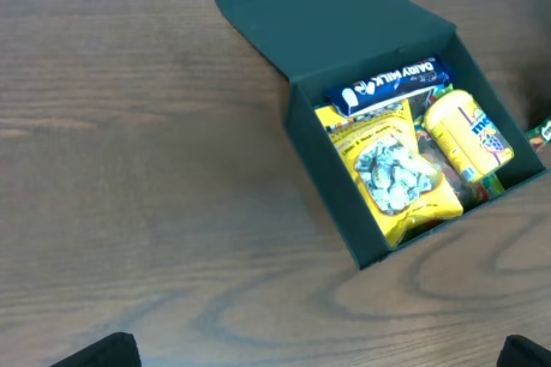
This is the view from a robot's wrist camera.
Given the lid and the blue packet, the farther one from the lens is the lid.
